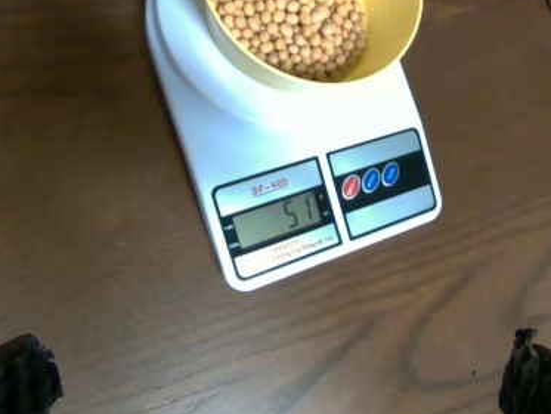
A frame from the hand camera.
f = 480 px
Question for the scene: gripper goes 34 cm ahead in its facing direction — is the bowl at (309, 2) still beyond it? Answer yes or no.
No
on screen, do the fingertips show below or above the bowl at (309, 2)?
Below
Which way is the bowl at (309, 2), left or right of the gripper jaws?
right
